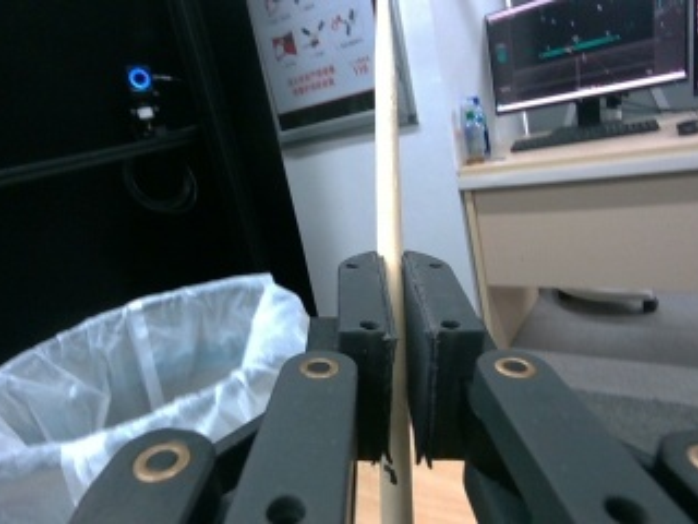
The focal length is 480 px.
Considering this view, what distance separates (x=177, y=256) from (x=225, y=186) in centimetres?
29.1

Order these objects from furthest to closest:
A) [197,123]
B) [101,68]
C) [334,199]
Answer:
1. [334,199]
2. [197,123]
3. [101,68]

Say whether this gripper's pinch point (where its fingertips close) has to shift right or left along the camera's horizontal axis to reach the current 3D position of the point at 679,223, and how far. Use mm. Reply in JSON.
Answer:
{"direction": "right", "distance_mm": 872}

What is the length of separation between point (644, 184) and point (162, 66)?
1.49m

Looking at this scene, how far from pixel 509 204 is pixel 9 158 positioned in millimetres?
1406

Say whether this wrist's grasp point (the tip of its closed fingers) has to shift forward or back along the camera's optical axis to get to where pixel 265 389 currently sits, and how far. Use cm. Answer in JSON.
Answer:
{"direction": "forward", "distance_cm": 15.7}

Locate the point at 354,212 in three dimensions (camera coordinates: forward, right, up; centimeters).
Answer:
(180.9, 2.1, 18.7)

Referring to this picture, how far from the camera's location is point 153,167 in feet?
5.10

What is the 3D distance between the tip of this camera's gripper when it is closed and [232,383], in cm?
17.6

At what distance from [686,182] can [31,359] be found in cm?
142.0

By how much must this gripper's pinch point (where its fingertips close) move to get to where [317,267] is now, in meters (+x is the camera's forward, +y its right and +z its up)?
(1.912, -0.143, -0.017)

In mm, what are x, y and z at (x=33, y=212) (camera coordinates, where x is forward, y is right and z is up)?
(1273, -850, 132)

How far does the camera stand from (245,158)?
164.7 cm

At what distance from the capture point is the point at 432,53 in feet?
4.67

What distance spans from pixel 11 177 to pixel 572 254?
1.56 m

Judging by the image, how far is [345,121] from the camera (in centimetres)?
164.6

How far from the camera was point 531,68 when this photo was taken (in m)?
1.65

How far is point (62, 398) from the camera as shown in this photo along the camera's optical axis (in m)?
0.37

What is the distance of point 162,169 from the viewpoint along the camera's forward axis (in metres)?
1.58

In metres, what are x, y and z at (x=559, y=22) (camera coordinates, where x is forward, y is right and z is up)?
(1.544, 0.692, 0.785)

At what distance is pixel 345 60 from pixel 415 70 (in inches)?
9.64

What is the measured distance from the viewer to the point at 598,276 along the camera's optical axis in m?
1.42

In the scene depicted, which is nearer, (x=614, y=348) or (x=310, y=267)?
(x=614, y=348)

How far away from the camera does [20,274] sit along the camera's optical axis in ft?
4.12

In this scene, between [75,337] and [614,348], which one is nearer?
[75,337]

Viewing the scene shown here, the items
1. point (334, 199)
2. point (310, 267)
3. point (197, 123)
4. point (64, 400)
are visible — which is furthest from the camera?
point (310, 267)

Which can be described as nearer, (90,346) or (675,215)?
(90,346)
